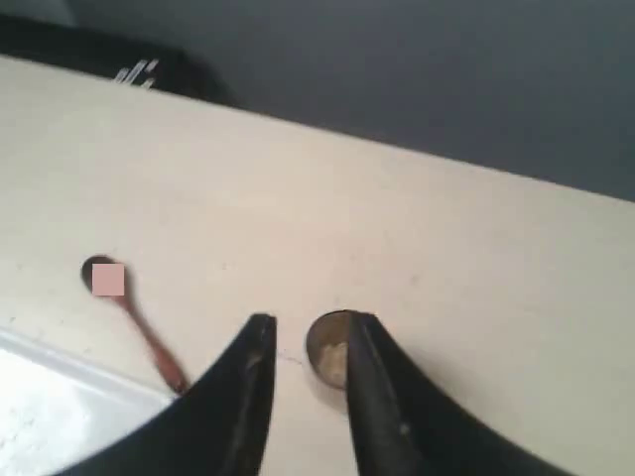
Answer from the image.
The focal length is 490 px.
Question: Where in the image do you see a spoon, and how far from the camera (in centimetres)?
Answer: (140,321), 49.7 cm

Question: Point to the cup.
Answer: (326,347)

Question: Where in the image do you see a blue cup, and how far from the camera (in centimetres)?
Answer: I don't see a blue cup.

